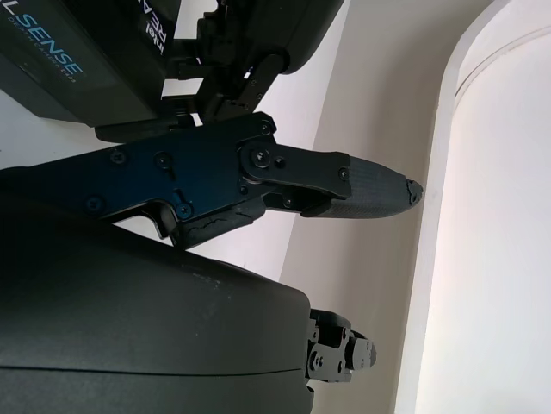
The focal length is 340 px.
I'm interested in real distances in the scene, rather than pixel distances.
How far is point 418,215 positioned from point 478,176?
170 millimetres

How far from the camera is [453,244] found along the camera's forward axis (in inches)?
21.79

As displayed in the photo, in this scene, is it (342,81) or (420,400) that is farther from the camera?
(342,81)

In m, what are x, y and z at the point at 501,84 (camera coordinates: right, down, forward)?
(0.397, -0.223, 0.608)

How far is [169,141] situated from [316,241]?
1.596 ft

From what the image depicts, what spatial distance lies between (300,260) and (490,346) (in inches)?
12.47

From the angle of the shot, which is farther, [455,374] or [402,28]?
[402,28]

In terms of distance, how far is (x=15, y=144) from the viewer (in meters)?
0.185

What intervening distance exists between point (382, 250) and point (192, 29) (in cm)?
40.7

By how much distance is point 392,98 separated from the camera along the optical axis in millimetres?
602

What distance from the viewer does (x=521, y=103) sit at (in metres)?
0.595

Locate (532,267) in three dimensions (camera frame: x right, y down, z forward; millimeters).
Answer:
(393, 94, 527)

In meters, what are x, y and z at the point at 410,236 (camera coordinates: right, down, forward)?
(0.200, 0.045, 0.532)

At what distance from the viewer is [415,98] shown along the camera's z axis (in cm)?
59.6

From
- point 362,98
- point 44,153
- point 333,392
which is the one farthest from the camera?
point 362,98

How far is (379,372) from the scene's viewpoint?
0.491 metres

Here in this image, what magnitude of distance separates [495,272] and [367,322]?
8.79 inches

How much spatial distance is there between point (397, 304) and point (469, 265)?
0.142 m

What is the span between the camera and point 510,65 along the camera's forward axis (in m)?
0.614

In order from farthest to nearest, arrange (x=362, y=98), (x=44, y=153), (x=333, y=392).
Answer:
(x=362, y=98) > (x=333, y=392) > (x=44, y=153)

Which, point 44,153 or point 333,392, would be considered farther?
point 333,392

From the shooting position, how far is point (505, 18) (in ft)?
1.859

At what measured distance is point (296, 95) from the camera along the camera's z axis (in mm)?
506
